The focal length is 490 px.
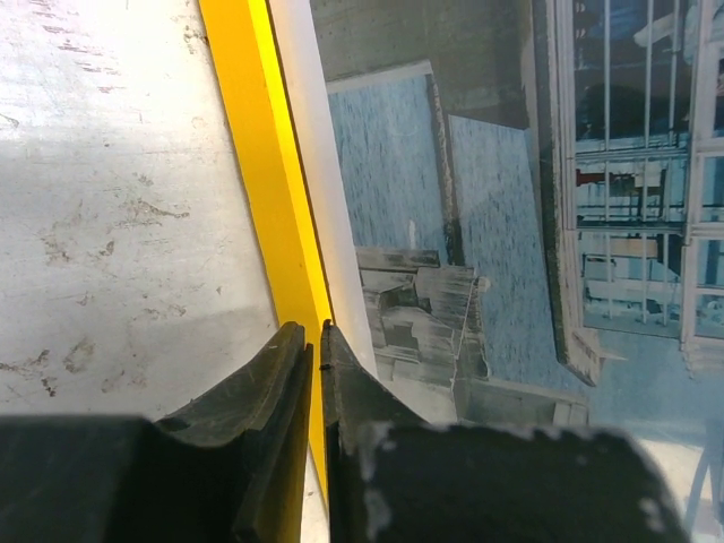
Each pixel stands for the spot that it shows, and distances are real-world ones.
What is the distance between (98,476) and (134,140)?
0.13m

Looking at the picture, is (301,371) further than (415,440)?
Yes

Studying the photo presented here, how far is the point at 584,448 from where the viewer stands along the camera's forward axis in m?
0.03

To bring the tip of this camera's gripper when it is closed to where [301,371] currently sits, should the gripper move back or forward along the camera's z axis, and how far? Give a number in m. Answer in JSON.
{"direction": "back", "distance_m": 0.027}

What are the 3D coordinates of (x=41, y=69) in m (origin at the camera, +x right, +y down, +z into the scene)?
(-0.081, -0.051, 0.118)

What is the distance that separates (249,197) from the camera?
6.23 inches

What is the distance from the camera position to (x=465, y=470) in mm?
32

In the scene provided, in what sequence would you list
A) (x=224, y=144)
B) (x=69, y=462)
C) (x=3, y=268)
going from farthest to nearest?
(x=224, y=144) > (x=3, y=268) > (x=69, y=462)

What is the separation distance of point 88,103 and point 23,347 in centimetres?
6.8

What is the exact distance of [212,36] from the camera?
0.14 m

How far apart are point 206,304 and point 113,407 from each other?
0.04m

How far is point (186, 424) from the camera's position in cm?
7.1

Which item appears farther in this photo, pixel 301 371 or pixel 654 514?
pixel 301 371

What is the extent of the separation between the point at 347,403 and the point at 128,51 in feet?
0.37

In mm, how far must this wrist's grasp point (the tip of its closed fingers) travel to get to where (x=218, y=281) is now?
37

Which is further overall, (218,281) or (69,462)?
(218,281)

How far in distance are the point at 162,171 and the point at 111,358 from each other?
58 millimetres

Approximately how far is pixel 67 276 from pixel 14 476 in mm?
117

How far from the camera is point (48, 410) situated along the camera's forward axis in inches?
5.16

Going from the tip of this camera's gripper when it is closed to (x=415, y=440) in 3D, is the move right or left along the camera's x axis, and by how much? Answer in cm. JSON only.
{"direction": "right", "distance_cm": 1.9}

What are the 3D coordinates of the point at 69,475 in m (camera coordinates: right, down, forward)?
(-0.019, 0.013, 0.030)

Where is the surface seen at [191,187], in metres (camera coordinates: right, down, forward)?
(-0.052, -0.026, 0.148)

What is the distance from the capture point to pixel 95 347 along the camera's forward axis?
0.14 meters

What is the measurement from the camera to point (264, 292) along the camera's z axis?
0.17 metres

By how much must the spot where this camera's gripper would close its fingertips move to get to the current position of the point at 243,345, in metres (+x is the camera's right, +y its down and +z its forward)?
(-0.026, 0.007, 0.021)

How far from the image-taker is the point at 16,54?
114 millimetres

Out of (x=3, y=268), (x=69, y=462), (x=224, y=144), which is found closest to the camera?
(x=69, y=462)
